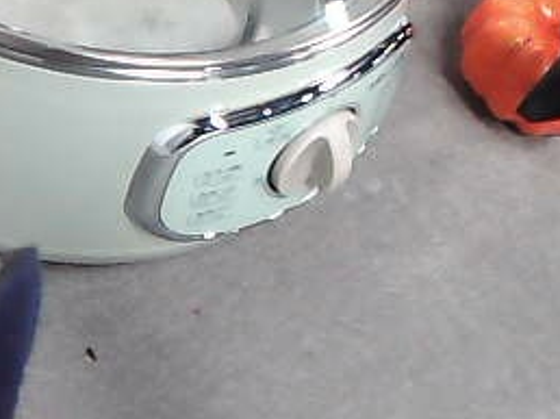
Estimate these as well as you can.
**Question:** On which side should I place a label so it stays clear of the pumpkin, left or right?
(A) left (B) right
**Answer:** A

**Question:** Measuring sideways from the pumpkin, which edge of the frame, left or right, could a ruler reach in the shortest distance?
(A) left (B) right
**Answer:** B

